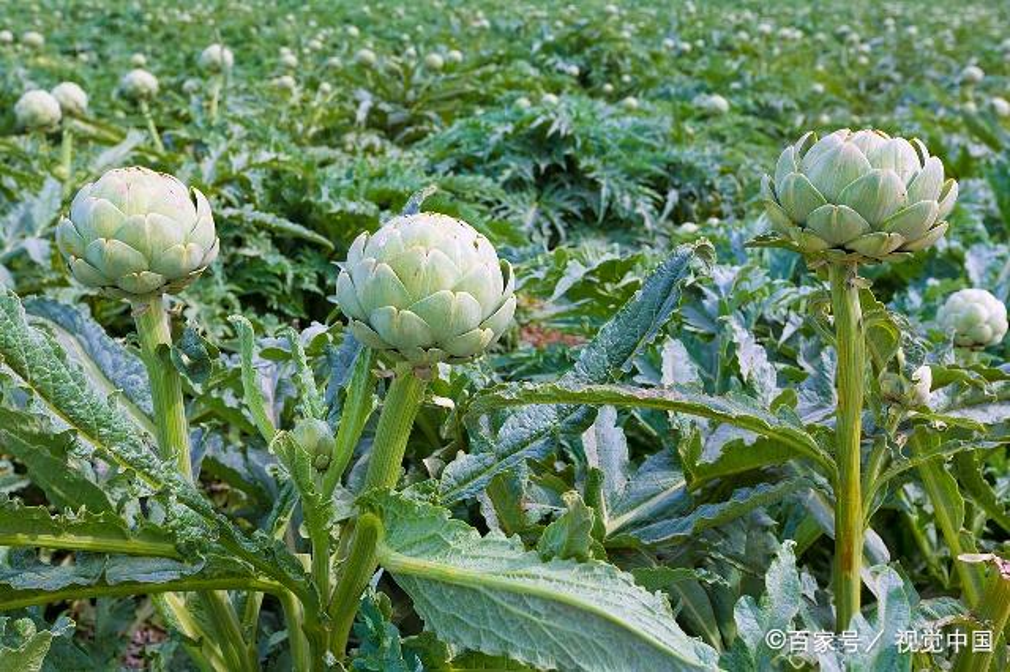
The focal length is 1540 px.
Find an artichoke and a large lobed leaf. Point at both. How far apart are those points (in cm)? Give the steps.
Artichoke: pixel (859, 196), depth ≈ 82.5 cm
Large lobed leaf: pixel (587, 371), depth ≈ 87.3 cm
Offset across the image ≈ 17.2 cm
Depth offset = 87.3 - 82.5 = 4.8 cm
Straight-line distance = √(offset across the image² + depth offset²) = √(17.2² + 4.8²) = 17.9 cm
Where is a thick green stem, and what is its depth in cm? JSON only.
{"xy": [848, 440], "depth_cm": 88.4}
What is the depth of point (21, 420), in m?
0.825
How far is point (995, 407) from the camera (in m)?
0.961
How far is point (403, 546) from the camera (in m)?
0.775
